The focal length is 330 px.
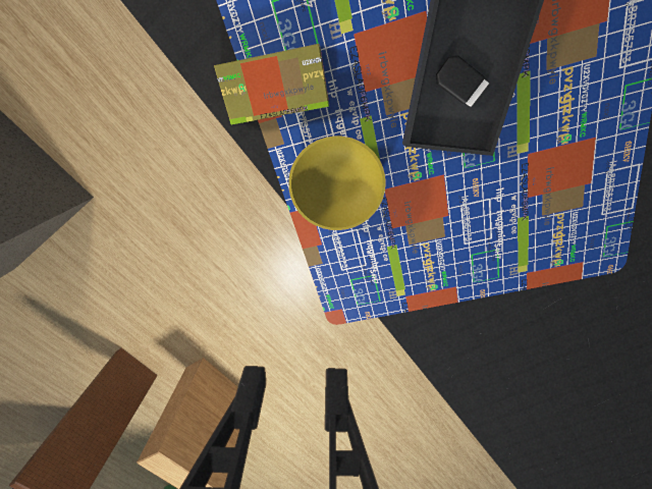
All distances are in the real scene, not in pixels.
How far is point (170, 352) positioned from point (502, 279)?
5.371 ft

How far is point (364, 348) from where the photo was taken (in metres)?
1.57

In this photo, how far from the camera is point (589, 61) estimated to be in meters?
0.31

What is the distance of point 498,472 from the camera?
2004mm

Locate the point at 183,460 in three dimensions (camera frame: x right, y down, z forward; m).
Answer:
(-0.559, 0.851, 1.279)

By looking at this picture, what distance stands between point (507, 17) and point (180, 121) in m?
1.07

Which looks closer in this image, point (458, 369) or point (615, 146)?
point (615, 146)

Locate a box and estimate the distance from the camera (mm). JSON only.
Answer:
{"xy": [273, 84], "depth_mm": 313}

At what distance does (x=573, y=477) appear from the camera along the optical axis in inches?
24.98

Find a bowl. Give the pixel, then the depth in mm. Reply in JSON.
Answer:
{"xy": [336, 182], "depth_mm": 374}

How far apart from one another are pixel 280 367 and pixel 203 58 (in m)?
1.55

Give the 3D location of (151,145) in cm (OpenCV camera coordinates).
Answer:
(-61.9, -35.2, 115.3)

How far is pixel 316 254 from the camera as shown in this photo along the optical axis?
1.385 feet

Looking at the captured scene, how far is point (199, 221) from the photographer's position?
128.4cm

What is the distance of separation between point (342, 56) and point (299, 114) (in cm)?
7.0

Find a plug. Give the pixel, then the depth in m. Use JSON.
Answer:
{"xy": [460, 79], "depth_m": 0.314}

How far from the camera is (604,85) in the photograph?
0.32 m

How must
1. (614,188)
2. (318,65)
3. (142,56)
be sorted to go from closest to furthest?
(318,65) → (614,188) → (142,56)

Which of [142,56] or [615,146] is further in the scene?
[142,56]

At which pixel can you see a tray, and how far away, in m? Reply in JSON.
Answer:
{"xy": [485, 49], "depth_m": 0.310}

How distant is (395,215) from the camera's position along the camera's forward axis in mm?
394
